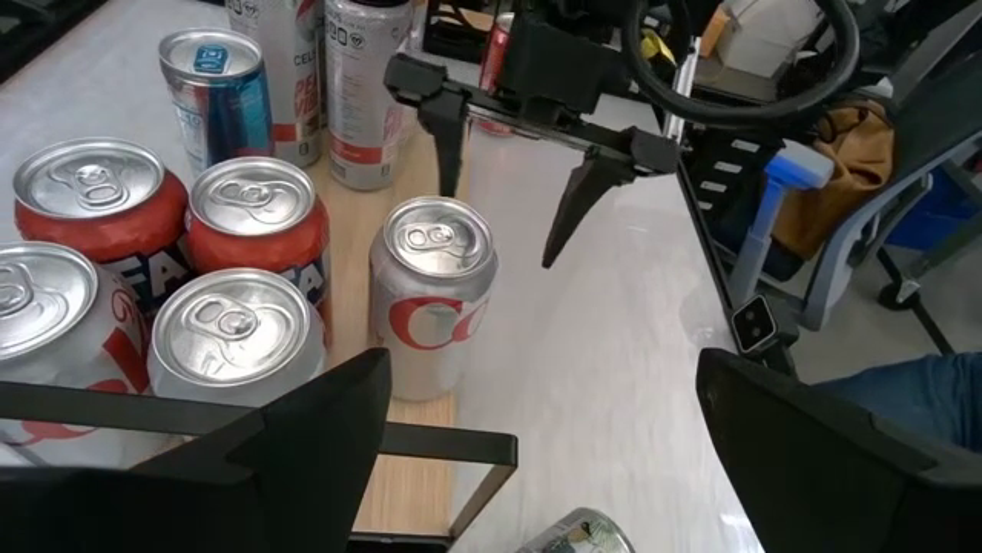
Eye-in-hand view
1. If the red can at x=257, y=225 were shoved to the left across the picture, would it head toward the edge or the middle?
the edge
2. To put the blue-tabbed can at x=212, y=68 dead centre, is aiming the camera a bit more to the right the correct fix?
no
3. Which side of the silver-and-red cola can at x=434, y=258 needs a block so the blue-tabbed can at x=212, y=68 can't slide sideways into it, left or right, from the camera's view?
left
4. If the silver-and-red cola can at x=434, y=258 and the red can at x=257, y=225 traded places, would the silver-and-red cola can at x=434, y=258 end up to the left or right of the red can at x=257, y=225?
left
